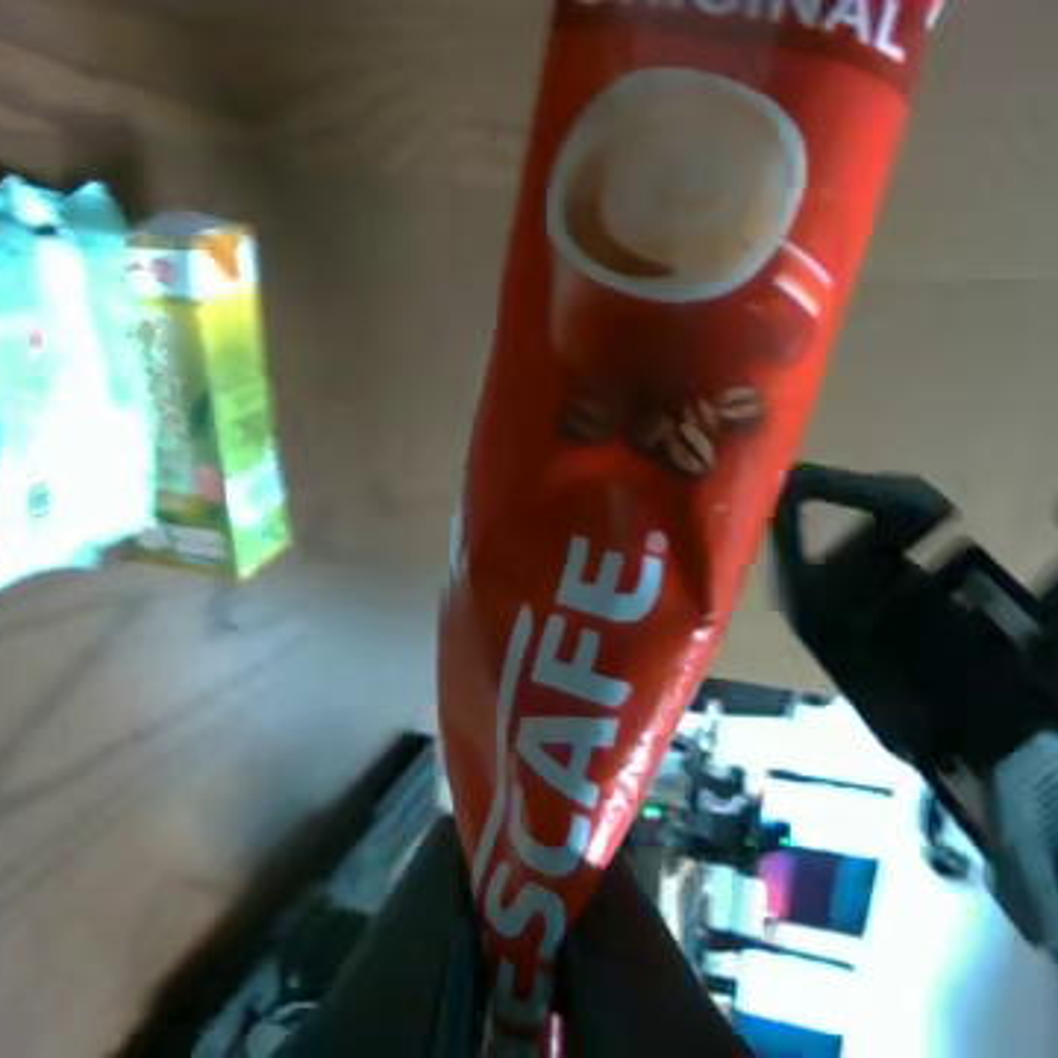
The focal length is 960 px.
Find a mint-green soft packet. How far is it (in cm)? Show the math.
Pixel: (30, 310)
Opposite edges: (5, 179), (60, 569)
Size in pixels = √((60 - 5)² + (569 - 179)²) = 394 px
Actual size ≈ 12.9 cm
Depth = focal length · actual size / size in pixels = 960 · 12.9 / 394 = 31.4 cm
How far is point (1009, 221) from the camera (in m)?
0.78
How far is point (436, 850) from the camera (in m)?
0.08
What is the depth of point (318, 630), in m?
0.55
